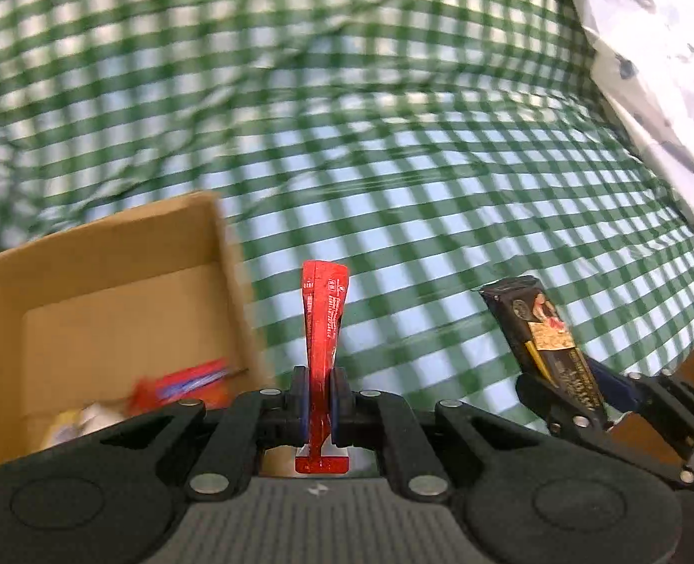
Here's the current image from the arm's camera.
Relative to the camera, is the thin red snack packet @ column 325, row 331 farther off than the green-and-white checked bedsheet @ column 381, row 151? Return a boolean.
False
Give me the range from the camera to the open cardboard box @ column 96, row 281. A rough figure will do.
33 cm.
Which is more close to camera, point column 365, row 123 or the pale wrapped snack @ column 76, row 421?
The pale wrapped snack @ column 76, row 421.
